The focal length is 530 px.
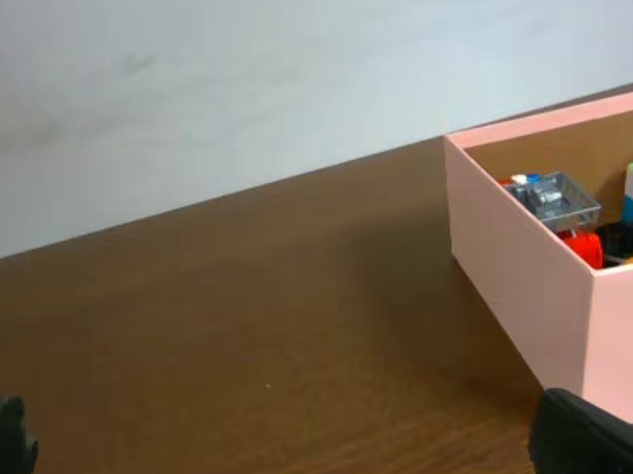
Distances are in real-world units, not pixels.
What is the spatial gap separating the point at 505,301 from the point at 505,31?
41.1 centimetres

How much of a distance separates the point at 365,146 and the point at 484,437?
426mm

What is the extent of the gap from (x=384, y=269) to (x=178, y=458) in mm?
216

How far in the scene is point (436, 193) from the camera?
1.757 feet

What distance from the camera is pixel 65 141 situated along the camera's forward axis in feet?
1.846

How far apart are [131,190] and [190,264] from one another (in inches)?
6.27

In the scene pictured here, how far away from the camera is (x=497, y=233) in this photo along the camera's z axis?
1.074 feet

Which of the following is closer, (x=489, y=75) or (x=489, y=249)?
(x=489, y=249)

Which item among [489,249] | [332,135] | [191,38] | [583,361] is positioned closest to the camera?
[583,361]

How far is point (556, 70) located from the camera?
0.662 m

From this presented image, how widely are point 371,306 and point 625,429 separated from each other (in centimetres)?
32.2

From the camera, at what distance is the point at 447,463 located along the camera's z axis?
0.276 metres

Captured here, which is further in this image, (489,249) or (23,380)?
(23,380)

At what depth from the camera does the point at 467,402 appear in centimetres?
30.7

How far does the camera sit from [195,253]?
1.718 ft

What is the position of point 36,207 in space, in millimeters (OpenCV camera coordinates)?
(-324, -34, 587)

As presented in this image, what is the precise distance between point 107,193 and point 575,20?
1.937 feet

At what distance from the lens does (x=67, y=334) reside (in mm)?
440

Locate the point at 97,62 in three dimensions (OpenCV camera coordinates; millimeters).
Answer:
(-229, -183, 534)

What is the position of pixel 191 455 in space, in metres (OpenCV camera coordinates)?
(-0.074, 0.129, 0.307)

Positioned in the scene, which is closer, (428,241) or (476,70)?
(428,241)

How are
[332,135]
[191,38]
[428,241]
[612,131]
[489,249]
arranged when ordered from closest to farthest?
[489,249], [612,131], [428,241], [191,38], [332,135]

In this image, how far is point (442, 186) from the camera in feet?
1.785
